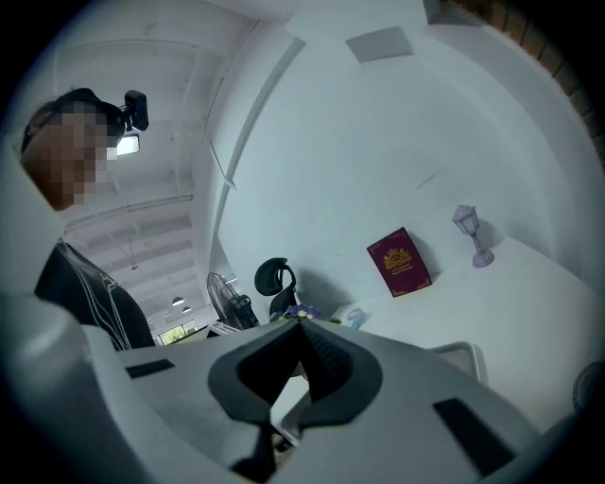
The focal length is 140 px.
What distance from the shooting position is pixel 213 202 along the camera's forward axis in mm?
1511

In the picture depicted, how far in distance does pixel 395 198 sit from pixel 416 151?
17.8cm

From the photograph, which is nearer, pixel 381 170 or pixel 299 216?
pixel 381 170

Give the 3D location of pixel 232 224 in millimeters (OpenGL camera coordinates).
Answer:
(-746, 200, -1397)

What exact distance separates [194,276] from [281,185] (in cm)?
535.6

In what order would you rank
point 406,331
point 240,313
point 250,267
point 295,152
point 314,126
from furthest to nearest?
point 250,267 → point 240,313 → point 295,152 → point 314,126 → point 406,331

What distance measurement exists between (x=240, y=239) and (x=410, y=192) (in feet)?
4.460

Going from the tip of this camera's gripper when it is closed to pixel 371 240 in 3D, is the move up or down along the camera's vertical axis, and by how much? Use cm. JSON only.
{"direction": "up", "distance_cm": 6.5}

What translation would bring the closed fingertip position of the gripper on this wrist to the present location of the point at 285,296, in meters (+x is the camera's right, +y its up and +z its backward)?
(-0.066, -0.168, -0.468)

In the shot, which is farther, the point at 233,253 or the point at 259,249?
the point at 233,253

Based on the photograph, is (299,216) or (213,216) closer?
(299,216)

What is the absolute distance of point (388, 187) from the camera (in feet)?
1.462

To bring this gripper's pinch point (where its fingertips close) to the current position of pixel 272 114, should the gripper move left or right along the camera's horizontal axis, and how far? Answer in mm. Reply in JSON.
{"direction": "left", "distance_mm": 181}

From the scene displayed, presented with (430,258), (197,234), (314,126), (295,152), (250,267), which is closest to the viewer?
(430,258)

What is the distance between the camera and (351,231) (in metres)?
0.587

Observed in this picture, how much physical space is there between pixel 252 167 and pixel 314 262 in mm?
798

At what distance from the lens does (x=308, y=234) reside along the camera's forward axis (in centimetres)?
75.0

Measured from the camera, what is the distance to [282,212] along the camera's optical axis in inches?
33.09

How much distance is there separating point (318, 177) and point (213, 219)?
1.589m

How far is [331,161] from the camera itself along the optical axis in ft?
1.839

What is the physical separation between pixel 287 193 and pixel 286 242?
0.297 m

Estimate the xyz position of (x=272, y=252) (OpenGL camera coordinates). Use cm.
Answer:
(-22.1, -6.7, -101.3)

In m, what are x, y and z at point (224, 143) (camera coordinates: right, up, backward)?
(-0.720, 0.918, -1.048)

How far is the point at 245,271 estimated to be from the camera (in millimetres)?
1454

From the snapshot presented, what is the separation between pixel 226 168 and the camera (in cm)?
110.2

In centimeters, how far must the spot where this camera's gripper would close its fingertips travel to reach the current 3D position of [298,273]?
78.9

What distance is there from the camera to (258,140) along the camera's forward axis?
0.825 meters
